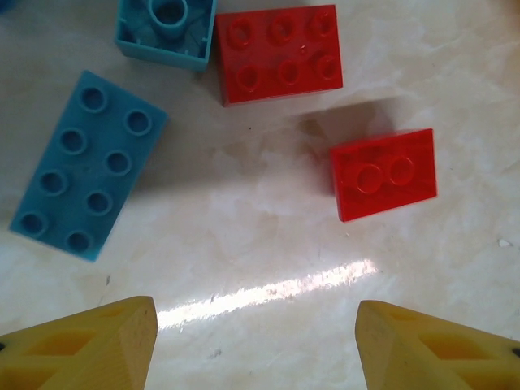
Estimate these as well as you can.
Would 'it's to the left of the red lego at [277, 52]' be a correct hint for locating the blue brick at [107, 133] in this photo?
Answer:
yes
Which thirds line could the blue brick at [107, 133] reach without crossing the centre of the frame: left or right?
Answer:
left
Counting pixel rows from the top of the image, which of the red lego at [277, 52] or the blue brick at [107, 133] has the higher row index?
Answer:
the blue brick
